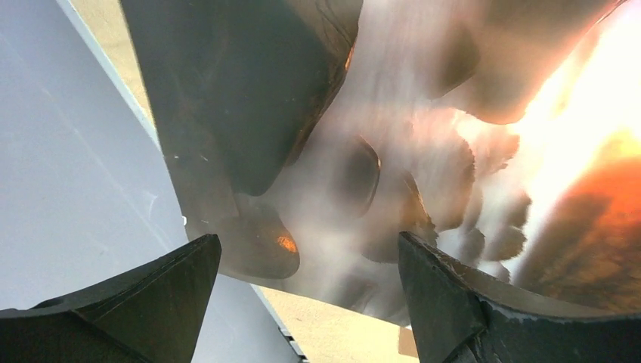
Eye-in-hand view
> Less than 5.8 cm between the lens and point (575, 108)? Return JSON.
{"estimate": false}
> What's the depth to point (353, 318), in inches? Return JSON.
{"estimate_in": 8.3}
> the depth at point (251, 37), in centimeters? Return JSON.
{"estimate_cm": 12.8}
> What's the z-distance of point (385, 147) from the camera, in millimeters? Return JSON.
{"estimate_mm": 137}
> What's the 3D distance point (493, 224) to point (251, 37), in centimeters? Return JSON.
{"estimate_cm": 12.8}
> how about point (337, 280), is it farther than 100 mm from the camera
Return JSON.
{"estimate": true}
